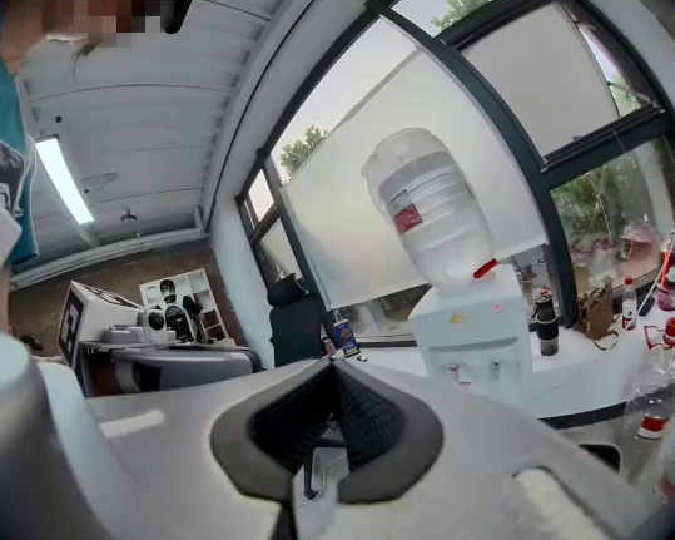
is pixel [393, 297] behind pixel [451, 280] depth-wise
yep

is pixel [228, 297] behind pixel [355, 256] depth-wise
yep

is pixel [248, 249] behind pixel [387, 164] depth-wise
yep

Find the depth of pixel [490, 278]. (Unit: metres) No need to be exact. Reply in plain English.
Looking through the camera, pixel [490, 278] is about 0.4 m away.

